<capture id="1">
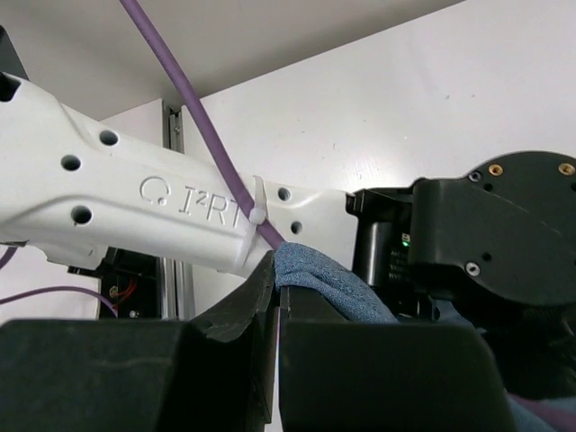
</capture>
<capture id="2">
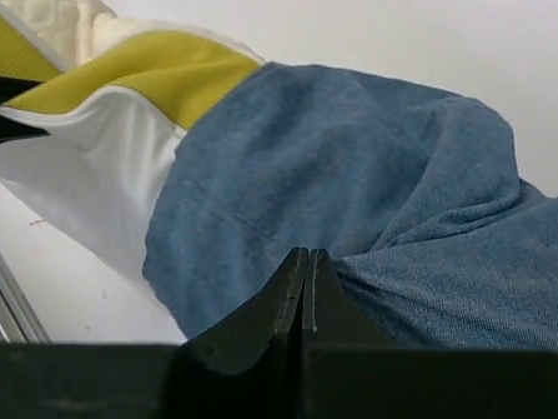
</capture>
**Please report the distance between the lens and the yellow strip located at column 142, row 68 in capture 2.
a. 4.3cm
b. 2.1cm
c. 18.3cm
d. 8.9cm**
c

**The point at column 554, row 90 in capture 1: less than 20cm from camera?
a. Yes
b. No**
b

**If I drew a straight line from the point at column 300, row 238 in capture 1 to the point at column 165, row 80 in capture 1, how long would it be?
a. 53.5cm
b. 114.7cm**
a

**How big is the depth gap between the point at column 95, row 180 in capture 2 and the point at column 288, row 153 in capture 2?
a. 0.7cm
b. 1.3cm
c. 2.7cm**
c

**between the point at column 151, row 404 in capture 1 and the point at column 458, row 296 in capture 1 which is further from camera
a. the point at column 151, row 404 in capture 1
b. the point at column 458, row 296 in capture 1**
b

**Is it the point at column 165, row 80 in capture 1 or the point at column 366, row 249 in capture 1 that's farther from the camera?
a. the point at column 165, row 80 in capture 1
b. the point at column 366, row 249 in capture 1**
a

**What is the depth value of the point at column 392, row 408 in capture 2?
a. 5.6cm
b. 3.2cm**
b

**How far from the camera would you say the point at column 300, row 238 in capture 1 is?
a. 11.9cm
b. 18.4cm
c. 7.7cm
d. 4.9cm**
b

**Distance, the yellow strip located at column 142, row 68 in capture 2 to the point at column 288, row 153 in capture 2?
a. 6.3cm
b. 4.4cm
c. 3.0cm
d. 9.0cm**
a

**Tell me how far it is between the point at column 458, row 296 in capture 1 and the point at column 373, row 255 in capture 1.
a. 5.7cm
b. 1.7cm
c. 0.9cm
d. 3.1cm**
a

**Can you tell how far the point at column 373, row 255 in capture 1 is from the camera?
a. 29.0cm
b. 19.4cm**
b

